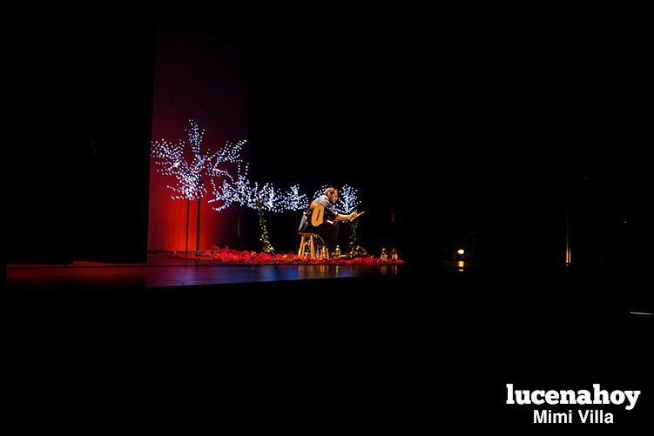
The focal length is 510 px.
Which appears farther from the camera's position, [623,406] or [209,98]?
[209,98]

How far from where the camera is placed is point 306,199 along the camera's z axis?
995 cm

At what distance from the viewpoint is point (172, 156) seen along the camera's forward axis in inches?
378

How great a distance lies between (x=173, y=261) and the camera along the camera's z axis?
6.15m

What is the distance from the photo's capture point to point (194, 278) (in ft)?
10.7

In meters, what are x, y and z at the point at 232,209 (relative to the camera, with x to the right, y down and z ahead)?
(-1.95, -0.18, 10.49)

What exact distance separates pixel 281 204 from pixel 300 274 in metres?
5.99

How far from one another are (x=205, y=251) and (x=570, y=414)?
8.00 meters

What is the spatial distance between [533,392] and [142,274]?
277 centimetres

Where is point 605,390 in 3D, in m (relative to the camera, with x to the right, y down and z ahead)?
(1.83, 1.13, 3.36)

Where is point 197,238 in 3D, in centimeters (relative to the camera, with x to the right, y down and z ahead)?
(-239, 37, 940)

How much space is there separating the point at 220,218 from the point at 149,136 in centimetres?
499

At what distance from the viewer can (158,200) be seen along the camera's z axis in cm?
952

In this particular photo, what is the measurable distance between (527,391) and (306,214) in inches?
198

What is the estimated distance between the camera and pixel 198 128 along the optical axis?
32.8 feet

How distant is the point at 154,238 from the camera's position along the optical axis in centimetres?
949

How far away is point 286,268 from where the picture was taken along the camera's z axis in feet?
16.8

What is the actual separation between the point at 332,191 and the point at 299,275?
408cm

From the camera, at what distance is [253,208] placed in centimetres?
1030

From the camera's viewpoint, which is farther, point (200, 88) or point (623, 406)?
point (200, 88)
